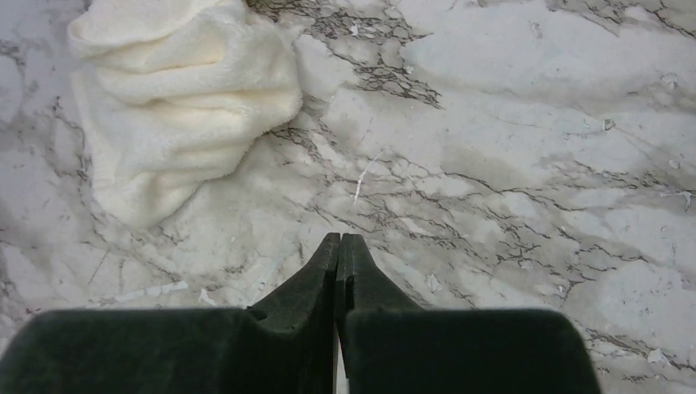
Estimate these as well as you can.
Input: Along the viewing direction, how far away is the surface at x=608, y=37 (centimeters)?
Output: 23.9 cm.
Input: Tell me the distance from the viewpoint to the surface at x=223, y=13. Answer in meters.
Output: 0.240 m.
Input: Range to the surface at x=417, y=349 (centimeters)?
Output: 3.2 cm.
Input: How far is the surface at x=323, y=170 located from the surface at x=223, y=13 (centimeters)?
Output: 11.8 cm.
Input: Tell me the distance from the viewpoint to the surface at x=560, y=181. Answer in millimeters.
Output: 229 mm.
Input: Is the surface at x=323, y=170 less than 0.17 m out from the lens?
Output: No.
